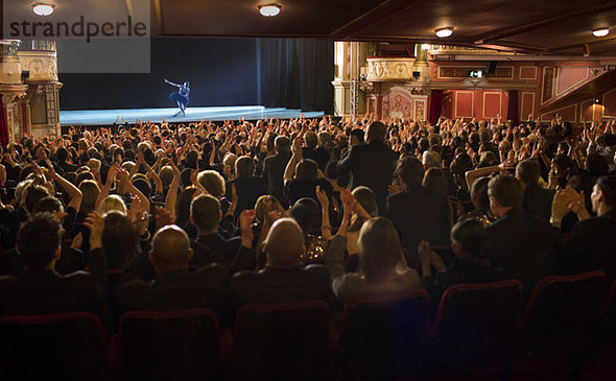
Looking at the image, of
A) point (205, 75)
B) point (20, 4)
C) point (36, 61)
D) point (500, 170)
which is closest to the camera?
point (500, 170)

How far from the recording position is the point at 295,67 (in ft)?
75.7

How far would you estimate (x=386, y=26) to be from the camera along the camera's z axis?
7.32 meters

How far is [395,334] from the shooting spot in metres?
2.27

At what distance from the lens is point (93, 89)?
80.4 ft

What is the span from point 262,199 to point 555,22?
5322mm

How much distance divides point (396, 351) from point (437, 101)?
16.5m

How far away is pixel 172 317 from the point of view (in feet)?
6.73

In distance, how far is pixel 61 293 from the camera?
2212 mm

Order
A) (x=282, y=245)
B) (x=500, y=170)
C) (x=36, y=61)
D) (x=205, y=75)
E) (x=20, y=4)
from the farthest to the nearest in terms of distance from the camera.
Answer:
1. (x=205, y=75)
2. (x=36, y=61)
3. (x=20, y=4)
4. (x=500, y=170)
5. (x=282, y=245)

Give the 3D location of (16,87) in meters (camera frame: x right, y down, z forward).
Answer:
(-6.20, -2.20, 11.11)

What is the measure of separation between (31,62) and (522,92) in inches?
574

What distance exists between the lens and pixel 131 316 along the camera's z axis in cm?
205

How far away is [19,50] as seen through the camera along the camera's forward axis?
1363 centimetres

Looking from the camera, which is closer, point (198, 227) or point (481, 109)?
point (198, 227)

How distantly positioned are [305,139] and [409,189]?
3.02m

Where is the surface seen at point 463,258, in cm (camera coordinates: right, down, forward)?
(71, 31, 242)

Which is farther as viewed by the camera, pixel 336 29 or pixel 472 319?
pixel 336 29

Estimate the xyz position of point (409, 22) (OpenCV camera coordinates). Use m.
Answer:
(1.35, -2.23, 6.95)

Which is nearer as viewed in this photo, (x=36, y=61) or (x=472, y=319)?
(x=472, y=319)

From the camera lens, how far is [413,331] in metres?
2.28

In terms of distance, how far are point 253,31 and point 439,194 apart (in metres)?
5.41

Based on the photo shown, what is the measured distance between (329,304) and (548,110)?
54.2 feet
